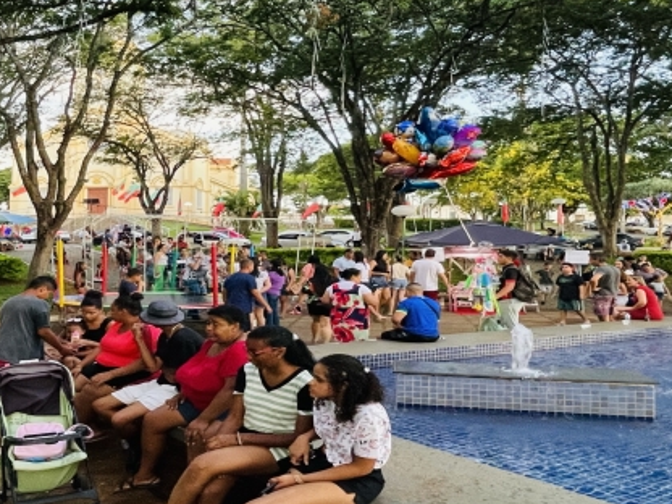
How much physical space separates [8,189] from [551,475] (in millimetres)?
54732

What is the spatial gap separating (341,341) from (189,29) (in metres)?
11.0

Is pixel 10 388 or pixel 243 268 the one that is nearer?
pixel 10 388

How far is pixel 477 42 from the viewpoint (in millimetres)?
18471

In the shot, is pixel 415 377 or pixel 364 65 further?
pixel 364 65

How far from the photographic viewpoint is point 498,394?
737cm

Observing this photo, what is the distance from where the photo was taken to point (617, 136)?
973 inches

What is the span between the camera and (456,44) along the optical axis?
60.1 ft

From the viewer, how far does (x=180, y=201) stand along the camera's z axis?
162 ft

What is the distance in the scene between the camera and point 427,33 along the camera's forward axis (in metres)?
19.2

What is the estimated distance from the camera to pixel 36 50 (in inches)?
688

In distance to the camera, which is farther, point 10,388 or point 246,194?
point 246,194

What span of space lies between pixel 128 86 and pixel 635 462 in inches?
955

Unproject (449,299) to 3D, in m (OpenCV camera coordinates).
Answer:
(2.59, 1.09, 17.39)

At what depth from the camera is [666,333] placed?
502 inches

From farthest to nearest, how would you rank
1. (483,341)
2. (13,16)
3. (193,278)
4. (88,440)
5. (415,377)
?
1. (193,278)
2. (13,16)
3. (483,341)
4. (415,377)
5. (88,440)

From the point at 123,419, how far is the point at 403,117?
1690 cm

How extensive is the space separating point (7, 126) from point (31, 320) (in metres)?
15.2

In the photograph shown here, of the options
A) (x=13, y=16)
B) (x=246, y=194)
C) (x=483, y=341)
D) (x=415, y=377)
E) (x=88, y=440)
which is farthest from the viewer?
(x=246, y=194)

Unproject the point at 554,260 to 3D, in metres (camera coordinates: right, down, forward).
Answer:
(7.47, 0.28, 26.38)

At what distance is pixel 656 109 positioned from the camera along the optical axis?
2315 centimetres

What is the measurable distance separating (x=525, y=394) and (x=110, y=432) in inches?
155

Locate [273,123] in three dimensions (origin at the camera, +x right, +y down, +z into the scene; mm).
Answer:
(-2255, -4618, 26036)
